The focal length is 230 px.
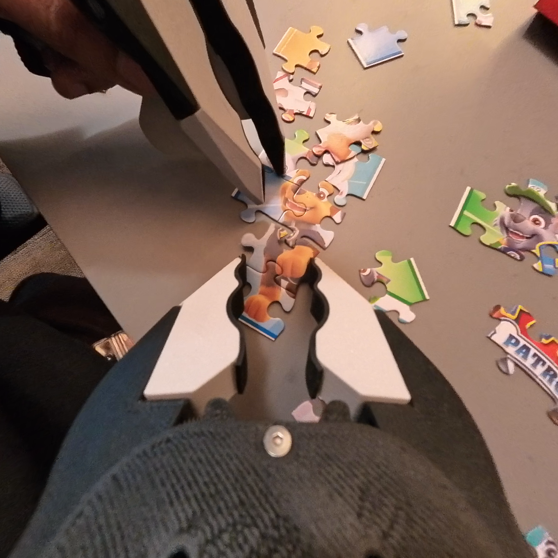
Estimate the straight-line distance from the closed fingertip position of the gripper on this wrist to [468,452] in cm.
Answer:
12.1

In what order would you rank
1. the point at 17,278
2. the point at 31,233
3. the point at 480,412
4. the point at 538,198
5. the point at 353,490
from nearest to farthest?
the point at 353,490 < the point at 480,412 < the point at 538,198 < the point at 31,233 < the point at 17,278

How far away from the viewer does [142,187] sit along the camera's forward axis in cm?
16.9

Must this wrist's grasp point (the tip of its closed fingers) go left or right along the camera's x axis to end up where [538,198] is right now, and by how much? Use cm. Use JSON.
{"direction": "right", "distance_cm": 19.4}

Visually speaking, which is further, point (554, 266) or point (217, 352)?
point (554, 266)

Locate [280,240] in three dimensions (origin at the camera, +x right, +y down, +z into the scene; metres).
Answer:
(0.001, -0.027, 0.164)

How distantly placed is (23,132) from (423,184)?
0.30 meters

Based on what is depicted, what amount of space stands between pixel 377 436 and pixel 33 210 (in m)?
0.31

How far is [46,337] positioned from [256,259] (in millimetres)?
162

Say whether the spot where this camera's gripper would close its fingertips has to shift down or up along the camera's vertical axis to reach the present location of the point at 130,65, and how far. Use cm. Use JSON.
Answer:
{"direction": "up", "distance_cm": 7.8}

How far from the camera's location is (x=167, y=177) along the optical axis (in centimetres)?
17.1

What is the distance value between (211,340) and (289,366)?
0.276 ft

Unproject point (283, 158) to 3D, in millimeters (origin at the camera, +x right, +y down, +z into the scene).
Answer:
(3, -82, 160)

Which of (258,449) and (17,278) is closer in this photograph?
(258,449)

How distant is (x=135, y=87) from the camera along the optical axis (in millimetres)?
111

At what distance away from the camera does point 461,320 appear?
0.518ft

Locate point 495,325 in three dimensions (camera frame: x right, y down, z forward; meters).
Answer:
(0.145, 0.032, 0.157)

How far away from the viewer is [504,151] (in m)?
0.18

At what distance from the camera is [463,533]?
3.9 cm

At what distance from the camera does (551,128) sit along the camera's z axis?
188mm

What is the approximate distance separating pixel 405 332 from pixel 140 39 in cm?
19.0

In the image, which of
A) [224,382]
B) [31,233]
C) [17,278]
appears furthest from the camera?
[17,278]

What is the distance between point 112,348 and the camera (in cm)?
21.4

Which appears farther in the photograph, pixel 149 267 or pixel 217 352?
pixel 149 267

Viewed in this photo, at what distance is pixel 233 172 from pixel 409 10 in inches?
9.52

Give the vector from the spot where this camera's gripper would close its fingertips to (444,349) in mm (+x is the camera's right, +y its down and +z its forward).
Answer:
(109, 61, 1)

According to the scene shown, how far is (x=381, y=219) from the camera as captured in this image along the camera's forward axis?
17.0 cm
